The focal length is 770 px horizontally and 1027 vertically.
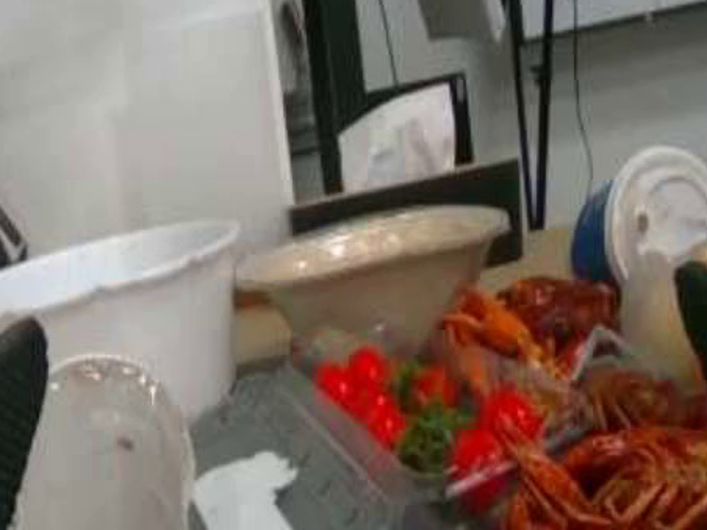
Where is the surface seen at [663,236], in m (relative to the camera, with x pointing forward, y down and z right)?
(0.530, -0.014, 0.210)

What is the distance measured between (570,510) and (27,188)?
0.695m

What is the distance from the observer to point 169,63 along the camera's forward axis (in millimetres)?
762

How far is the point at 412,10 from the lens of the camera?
2835mm

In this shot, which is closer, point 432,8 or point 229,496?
point 229,496

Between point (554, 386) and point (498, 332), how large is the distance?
83 millimetres

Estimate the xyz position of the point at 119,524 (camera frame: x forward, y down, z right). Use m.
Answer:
(0.251, 0.066, -0.078)

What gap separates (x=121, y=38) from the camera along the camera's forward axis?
801mm

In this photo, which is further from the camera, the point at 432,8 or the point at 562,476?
the point at 432,8

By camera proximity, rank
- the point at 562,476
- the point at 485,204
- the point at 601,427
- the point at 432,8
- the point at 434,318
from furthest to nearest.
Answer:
the point at 432,8
the point at 485,204
the point at 434,318
the point at 601,427
the point at 562,476

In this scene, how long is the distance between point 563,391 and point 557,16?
7.907 feet

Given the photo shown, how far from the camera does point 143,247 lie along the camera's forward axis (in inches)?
25.33

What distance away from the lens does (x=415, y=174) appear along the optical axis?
789mm

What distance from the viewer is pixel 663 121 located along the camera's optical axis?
121.59 inches

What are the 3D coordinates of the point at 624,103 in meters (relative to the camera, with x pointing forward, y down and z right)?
(3.061, -0.472, 1.066)

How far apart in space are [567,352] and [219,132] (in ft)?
1.433

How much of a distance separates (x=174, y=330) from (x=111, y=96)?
0.395 m

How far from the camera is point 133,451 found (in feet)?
0.947

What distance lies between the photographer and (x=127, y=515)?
0.257 m

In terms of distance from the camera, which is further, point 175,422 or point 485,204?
point 485,204

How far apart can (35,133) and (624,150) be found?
268.0cm

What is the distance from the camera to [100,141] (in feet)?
2.663

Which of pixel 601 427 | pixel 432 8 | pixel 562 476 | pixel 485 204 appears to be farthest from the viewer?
pixel 432 8
